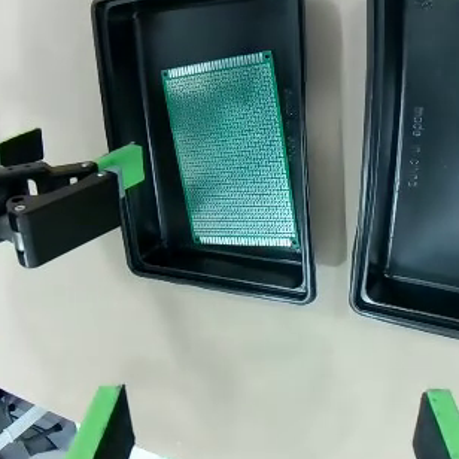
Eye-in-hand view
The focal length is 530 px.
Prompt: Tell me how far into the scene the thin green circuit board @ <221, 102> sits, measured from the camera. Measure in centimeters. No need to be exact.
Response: 32 cm

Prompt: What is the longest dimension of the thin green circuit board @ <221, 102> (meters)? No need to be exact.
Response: 0.12 m

